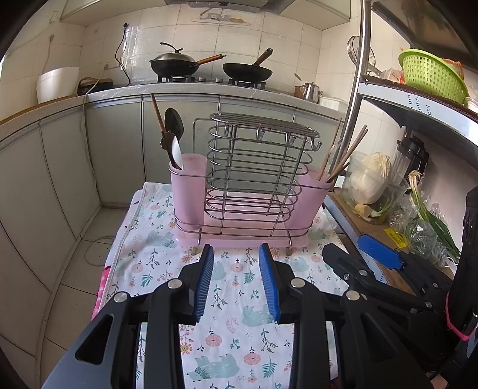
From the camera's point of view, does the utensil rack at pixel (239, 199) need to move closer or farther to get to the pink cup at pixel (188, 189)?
Closer.
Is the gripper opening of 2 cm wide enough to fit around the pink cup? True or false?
False.
